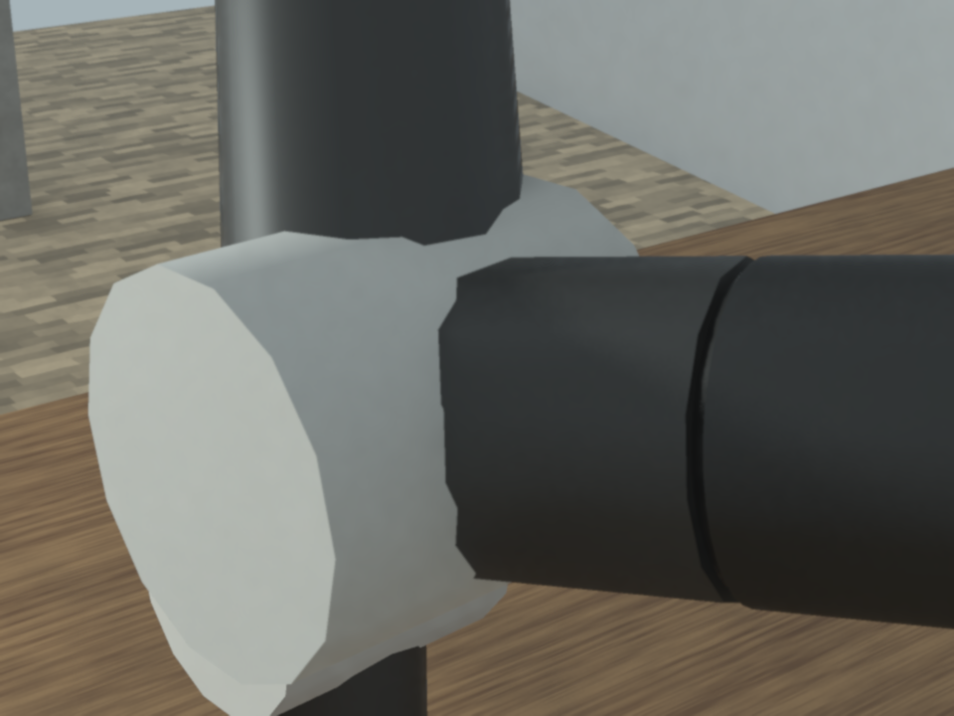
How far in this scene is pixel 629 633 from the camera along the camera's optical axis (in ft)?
2.354

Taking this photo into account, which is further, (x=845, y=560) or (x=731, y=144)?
(x=731, y=144)

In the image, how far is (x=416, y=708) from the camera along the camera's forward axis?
0.505 meters

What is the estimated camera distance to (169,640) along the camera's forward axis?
0.499 m

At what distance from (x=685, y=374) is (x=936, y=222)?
3.391ft

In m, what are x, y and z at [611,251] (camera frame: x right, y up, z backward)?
(0.024, 0.019, -0.306)

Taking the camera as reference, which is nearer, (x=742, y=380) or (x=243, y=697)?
(x=742, y=380)

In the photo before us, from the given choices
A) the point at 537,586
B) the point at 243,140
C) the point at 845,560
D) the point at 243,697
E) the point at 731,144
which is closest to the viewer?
the point at 845,560

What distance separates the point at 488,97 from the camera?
1.015 feet

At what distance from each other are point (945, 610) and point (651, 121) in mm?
3736

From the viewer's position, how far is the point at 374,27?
30.1 cm

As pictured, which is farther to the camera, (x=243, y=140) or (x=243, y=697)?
(x=243, y=697)

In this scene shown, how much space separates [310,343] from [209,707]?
43.4 cm

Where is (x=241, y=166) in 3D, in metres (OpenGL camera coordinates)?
(-0.042, 0.035, -0.307)

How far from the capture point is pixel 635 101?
3973 millimetres

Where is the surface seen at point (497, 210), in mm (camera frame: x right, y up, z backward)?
(4, 26, -304)

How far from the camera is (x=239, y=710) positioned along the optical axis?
1.565 ft

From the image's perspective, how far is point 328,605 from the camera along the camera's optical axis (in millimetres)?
266

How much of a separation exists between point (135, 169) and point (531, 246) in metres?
3.651

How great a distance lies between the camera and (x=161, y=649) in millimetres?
707

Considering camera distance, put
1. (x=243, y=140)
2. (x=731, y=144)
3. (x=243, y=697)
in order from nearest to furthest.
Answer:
1. (x=243, y=140)
2. (x=243, y=697)
3. (x=731, y=144)

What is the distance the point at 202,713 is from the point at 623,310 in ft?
1.454

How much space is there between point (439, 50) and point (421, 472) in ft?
0.264
